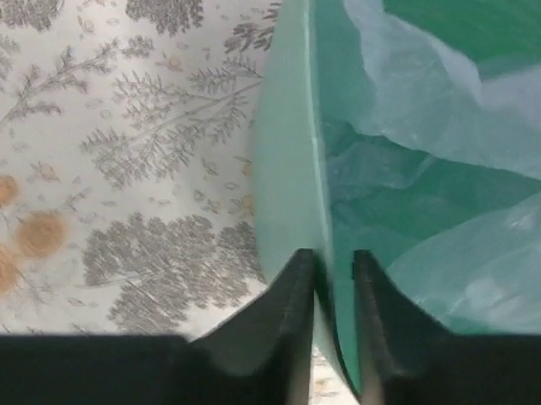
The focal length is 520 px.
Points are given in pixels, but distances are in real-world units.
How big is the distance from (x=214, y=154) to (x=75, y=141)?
0.095 m

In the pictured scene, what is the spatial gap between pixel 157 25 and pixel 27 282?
202 millimetres

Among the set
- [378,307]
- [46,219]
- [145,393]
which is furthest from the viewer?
[46,219]

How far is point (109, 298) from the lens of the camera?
37.3cm

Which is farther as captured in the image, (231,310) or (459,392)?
(231,310)

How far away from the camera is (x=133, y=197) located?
0.383 m

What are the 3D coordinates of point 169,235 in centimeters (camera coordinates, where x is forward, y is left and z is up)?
(38.3, 6.9, -2.3)

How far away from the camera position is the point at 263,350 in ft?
0.251

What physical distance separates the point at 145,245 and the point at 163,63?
134 millimetres

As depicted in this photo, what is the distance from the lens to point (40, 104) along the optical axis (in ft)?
1.255

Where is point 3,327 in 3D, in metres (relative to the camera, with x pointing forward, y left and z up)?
(0.365, 0.171, -0.081)

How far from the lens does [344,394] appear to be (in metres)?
0.384

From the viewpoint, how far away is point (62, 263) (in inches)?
14.68

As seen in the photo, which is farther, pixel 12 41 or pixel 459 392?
pixel 12 41

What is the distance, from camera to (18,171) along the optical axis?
0.376m

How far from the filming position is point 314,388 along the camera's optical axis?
0.382 meters

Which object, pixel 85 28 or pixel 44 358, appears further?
pixel 85 28

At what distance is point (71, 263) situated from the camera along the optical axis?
0.373 m

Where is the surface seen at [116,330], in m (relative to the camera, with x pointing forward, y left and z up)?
(0.371, 0.102, -0.087)

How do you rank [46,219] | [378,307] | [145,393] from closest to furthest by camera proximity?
[145,393] → [378,307] → [46,219]

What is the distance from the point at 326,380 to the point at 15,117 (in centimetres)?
28.6

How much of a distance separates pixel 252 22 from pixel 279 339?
1.189 ft

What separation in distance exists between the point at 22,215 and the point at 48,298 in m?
0.059
